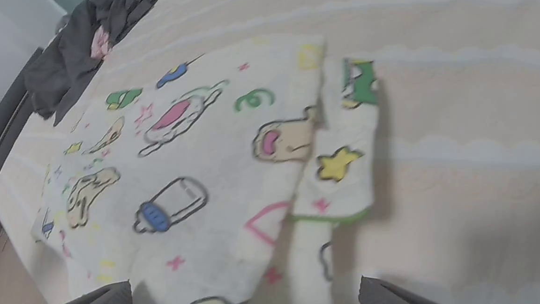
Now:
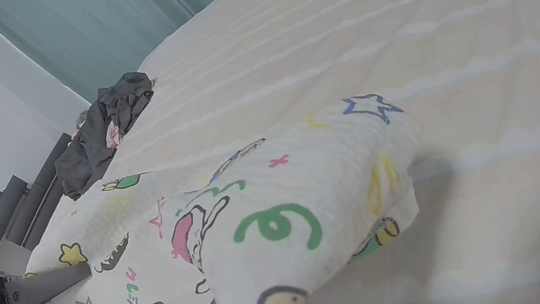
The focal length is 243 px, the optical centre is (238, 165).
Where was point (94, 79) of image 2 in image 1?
out of view
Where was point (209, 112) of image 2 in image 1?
[259, 16]
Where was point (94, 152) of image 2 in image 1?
[75, 61]
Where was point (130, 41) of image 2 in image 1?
out of view
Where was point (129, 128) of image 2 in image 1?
[122, 36]
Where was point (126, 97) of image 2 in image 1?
[122, 0]
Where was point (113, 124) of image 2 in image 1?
[102, 30]
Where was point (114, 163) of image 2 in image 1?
[101, 76]
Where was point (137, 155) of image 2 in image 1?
[134, 66]
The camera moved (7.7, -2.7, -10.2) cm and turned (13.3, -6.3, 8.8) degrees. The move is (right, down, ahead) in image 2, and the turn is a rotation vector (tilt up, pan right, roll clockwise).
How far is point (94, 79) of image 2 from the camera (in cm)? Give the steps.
Match in image 1: out of view, so can't triangulate
Estimated depth ≈ 212.5 cm
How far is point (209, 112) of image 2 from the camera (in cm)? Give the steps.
Match in image 1: (259, 16)
Lens distortion: too large to triangulate
Estimated depth ≈ 38.0 cm
